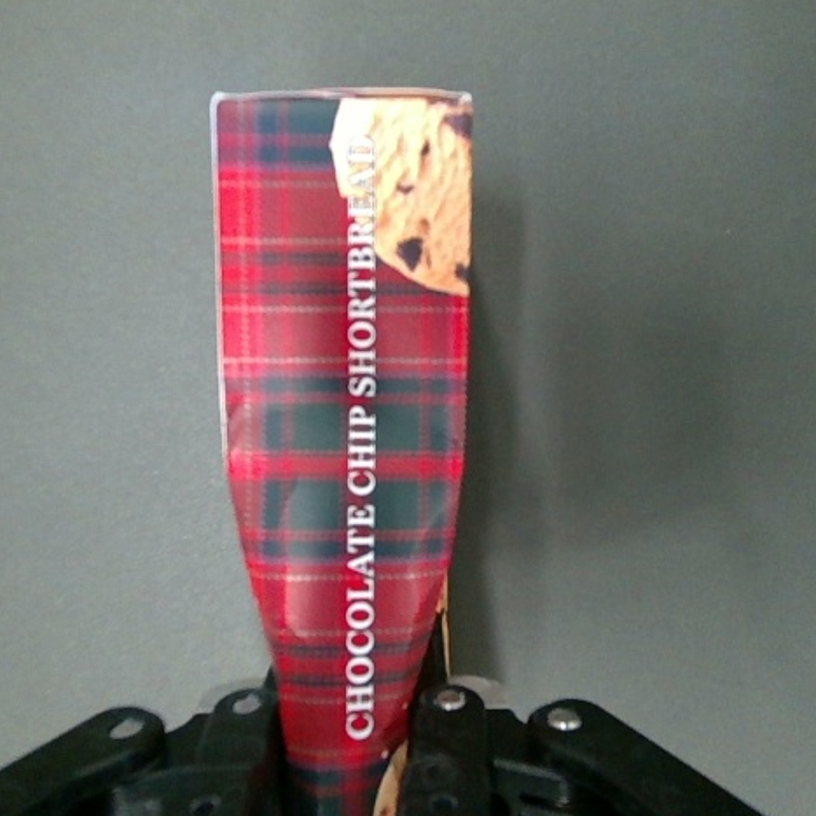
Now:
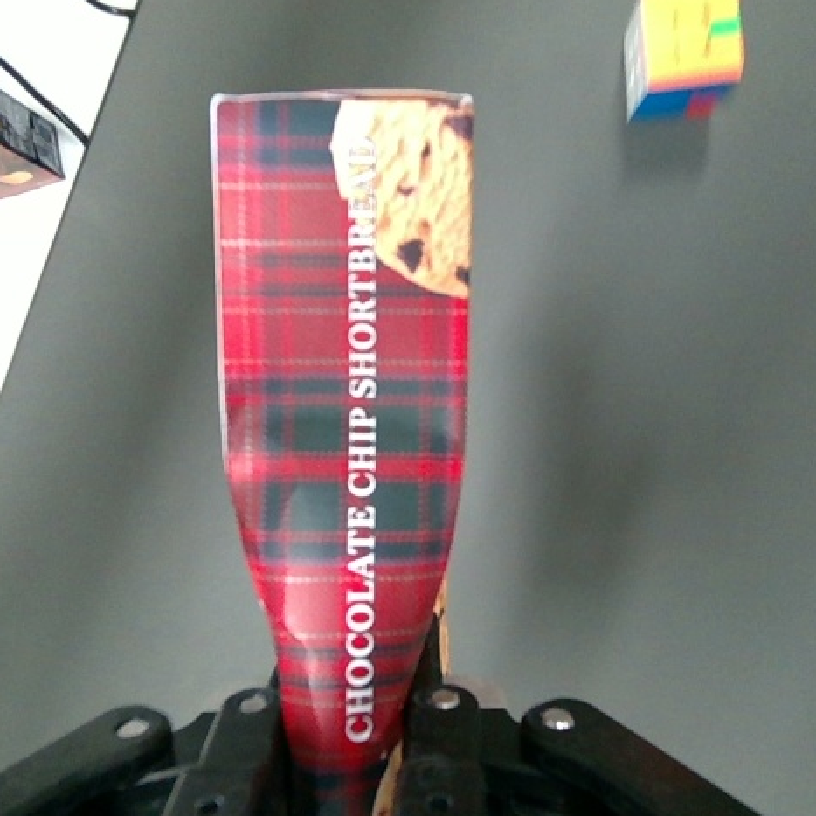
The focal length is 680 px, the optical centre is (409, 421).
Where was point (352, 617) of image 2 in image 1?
moved
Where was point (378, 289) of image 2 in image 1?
moved
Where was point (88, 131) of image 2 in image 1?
out of view
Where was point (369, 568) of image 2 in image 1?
moved
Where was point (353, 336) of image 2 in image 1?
moved
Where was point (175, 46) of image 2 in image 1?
out of view
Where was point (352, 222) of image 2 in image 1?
moved
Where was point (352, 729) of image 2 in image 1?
moved
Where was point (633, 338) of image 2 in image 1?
out of view
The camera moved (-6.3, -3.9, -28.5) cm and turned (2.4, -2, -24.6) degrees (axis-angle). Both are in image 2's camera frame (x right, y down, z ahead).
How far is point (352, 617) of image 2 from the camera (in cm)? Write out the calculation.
Match in image 1: it moved, so can't triangulate
Depth ≈ 10.9 cm
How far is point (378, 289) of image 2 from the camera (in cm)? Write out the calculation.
Match in image 1: it moved, so can't triangulate
Depth ≈ 10.5 cm
